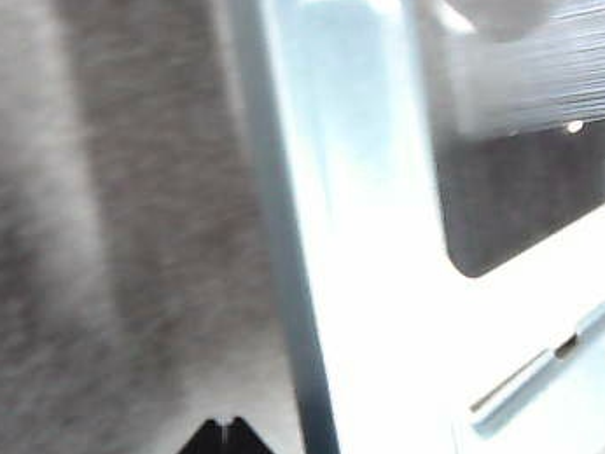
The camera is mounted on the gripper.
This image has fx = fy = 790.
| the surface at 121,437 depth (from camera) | 5.0 in. |
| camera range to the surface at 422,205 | 4.5 in. |
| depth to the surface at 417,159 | 4.5 in. |
